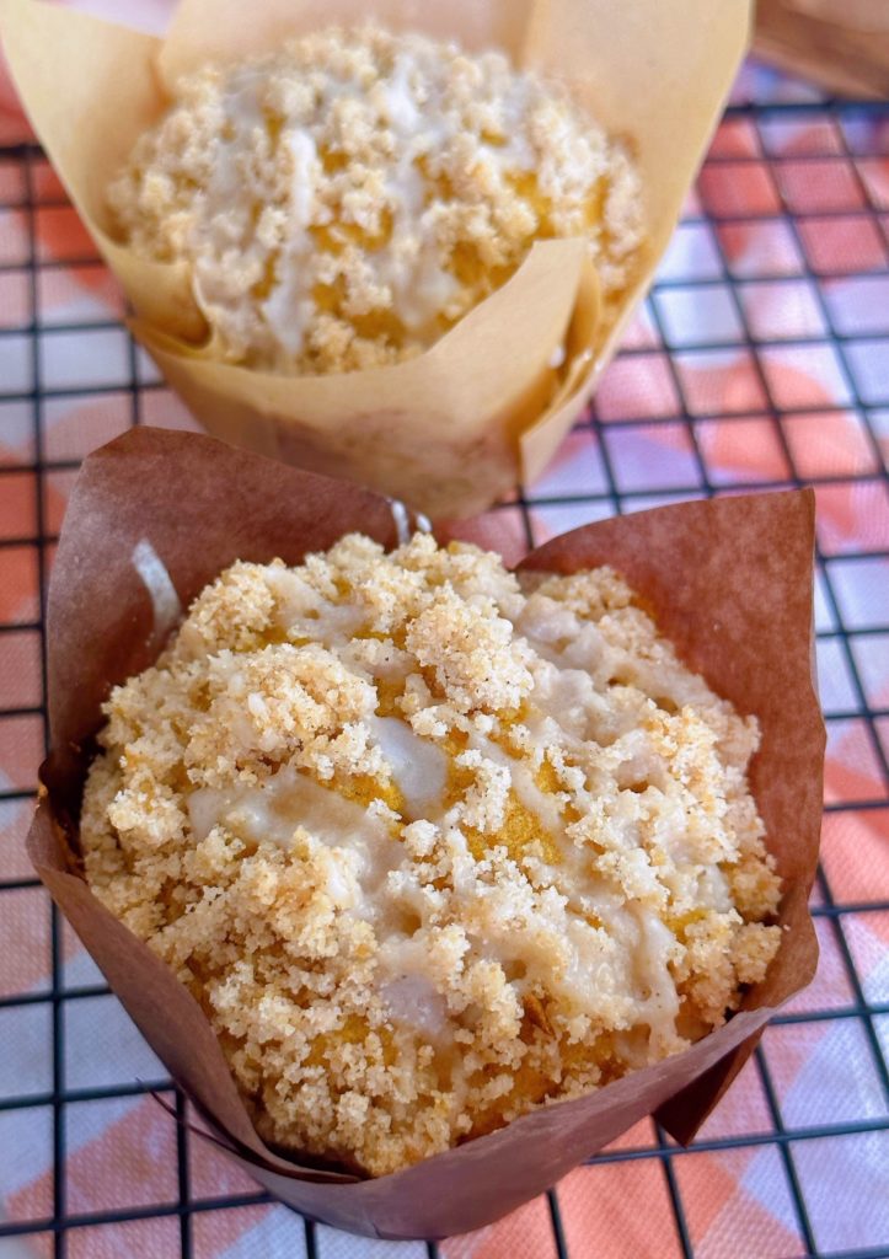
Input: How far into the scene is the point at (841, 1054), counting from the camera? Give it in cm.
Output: 28.3
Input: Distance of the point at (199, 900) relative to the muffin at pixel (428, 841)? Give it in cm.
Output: 2.7
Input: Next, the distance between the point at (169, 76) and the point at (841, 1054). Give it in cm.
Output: 16.5
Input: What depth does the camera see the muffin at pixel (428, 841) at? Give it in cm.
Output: 23.7
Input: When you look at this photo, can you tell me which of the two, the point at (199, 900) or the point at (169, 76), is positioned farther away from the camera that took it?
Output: point at (169, 76)
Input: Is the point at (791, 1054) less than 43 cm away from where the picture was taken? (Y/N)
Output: Y
